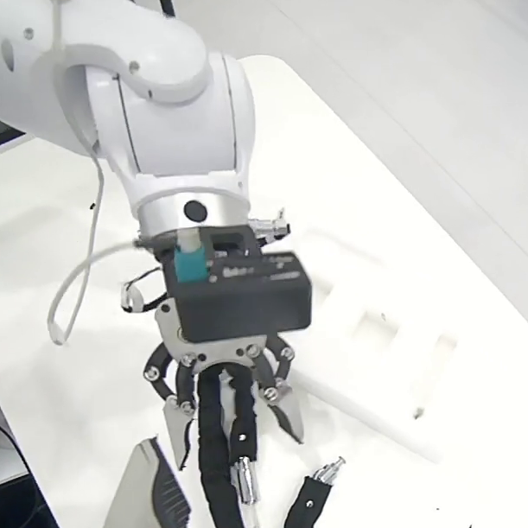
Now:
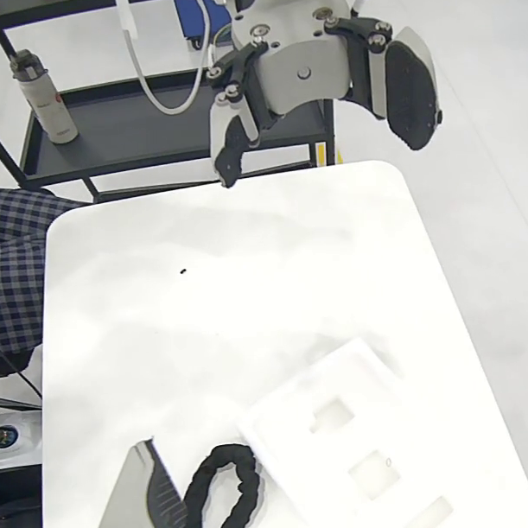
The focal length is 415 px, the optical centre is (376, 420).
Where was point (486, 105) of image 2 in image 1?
[321, 24]
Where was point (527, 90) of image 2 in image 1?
[356, 0]
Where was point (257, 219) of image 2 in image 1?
hidden
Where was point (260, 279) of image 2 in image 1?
hidden
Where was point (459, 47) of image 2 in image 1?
out of view
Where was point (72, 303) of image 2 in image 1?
out of view
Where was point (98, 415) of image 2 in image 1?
[62, 373]
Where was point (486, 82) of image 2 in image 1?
[313, 1]
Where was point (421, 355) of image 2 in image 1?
[372, 224]
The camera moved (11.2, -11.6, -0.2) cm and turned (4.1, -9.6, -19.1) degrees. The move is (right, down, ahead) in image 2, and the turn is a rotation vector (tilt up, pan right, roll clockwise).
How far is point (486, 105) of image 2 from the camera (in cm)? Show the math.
Match in image 1: (321, 24)
Lens distortion: too large to triangulate
Depth ≈ 175.3 cm
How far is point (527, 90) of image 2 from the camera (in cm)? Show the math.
Match in image 1: (356, 0)
Lens distortion: too large to triangulate
Depth ≈ 180.7 cm
